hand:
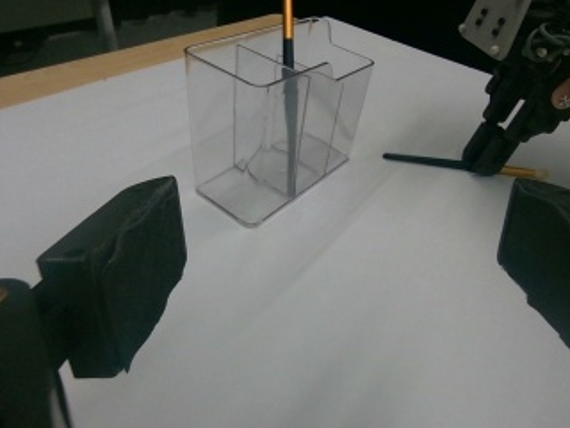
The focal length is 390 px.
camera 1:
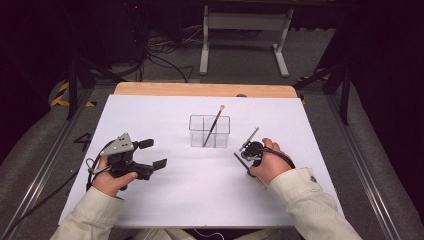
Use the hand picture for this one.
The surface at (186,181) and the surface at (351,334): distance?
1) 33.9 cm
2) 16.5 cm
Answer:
2
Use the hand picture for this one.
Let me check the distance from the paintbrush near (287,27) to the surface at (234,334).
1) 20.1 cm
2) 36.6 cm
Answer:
1
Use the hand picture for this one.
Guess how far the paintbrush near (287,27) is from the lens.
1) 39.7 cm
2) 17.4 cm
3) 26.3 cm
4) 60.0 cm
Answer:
3
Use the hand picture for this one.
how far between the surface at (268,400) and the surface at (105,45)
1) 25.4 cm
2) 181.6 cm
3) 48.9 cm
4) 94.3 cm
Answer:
2
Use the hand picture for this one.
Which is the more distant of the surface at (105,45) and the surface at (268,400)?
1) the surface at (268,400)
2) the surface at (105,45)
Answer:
2
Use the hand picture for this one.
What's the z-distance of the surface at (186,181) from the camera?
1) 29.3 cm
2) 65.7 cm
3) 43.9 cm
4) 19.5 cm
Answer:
1
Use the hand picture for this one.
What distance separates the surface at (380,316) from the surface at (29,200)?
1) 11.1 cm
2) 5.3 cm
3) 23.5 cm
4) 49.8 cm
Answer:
3
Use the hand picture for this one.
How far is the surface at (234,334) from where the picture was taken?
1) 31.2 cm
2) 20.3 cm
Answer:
2
